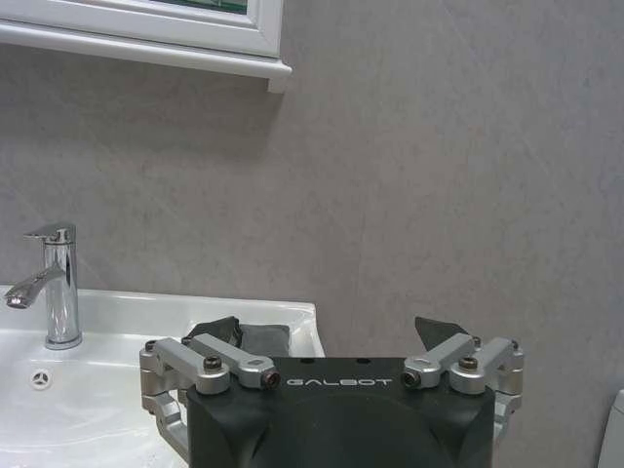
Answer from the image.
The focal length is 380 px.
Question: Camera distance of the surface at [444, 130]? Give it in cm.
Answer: 67.8 cm or so.

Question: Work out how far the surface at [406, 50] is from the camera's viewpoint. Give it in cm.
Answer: Roughly 64.5 cm from the viewpoint.

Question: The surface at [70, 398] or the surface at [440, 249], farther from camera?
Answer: The surface at [440, 249].

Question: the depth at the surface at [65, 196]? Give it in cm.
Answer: The camera is 61.3 cm from the surface at [65, 196].

